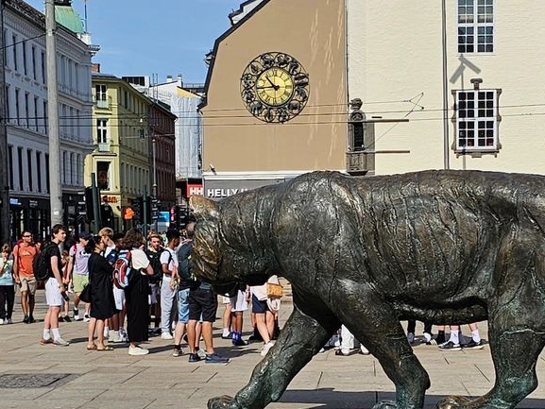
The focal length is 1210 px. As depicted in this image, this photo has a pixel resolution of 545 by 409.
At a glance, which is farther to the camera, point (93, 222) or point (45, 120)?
point (45, 120)

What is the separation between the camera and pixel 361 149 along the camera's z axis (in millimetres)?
47428

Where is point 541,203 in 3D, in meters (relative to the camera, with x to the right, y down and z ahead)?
(1.87, -0.01, 8.31)

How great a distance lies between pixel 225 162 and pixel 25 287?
33172 mm

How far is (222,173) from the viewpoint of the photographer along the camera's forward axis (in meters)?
55.9

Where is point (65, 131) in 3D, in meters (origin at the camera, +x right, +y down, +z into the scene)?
(-13.41, -4.69, 79.46)

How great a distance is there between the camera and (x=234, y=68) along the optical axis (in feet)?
183

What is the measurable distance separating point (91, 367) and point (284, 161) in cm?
4160

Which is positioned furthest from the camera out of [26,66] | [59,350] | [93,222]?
[26,66]

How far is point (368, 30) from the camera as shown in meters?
47.1

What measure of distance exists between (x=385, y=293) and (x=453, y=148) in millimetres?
38412

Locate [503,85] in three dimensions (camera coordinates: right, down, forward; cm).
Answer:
(895, -460, 4658)

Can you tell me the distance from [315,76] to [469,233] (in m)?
48.0

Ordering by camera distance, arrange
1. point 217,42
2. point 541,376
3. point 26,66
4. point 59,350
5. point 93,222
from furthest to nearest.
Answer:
1. point 26,66
2. point 217,42
3. point 93,222
4. point 59,350
5. point 541,376

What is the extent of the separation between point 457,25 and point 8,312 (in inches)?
1087

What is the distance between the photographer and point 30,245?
24257 mm

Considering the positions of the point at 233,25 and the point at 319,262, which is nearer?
the point at 319,262

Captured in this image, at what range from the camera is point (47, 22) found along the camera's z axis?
1170 inches

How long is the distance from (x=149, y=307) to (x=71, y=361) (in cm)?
288

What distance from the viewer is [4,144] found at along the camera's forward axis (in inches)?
2564

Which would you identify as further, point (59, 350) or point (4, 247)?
point (4, 247)

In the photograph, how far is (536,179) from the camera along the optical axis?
851 cm

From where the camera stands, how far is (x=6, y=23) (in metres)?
67.9
